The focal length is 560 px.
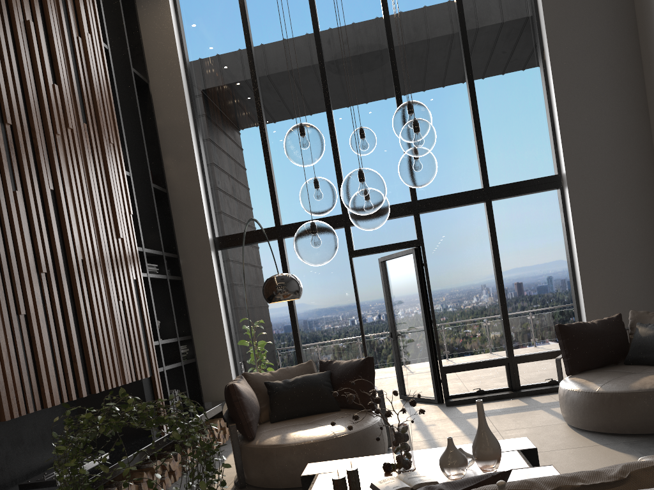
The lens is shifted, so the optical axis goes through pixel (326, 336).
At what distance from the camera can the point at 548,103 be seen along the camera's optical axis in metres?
6.50

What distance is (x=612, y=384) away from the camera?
15.1ft

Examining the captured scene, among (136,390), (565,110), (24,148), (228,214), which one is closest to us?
(24,148)

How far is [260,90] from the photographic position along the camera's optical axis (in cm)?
702

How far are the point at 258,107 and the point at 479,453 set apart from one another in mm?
5523

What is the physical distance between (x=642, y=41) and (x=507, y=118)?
154 cm

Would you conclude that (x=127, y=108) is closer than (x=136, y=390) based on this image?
No

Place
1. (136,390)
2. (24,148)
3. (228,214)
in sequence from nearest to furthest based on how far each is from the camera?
(24,148) → (136,390) → (228,214)

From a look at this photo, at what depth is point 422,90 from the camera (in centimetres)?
677

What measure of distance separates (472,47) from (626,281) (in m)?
3.29

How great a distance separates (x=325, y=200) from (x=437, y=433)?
296 centimetres

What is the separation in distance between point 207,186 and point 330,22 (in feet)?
8.27

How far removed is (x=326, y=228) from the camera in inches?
114

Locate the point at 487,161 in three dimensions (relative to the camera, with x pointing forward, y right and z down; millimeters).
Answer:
(6729, 1933, -2099)

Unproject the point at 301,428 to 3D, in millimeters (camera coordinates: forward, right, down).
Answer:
(4742, -219, 786)

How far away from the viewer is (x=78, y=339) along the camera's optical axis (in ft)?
14.3

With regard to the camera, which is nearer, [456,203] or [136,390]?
[136,390]

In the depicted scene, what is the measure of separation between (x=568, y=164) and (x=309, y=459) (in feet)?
14.9

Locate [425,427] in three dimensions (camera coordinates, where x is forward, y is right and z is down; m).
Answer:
(5.86, 1.03, 0.96)

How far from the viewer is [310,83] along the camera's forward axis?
22.8 ft

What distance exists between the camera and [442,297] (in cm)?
690

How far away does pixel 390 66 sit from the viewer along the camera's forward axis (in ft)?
22.3
